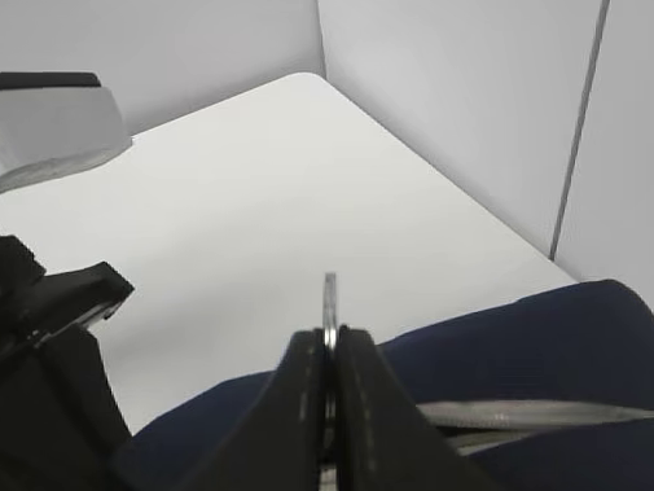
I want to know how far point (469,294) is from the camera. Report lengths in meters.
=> approximately 0.512m
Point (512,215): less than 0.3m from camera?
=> no
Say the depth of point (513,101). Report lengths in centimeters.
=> approximately 49.5cm
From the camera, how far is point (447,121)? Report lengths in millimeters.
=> approximately 595mm
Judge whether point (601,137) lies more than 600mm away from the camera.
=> no
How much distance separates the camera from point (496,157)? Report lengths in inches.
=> approximately 21.5in
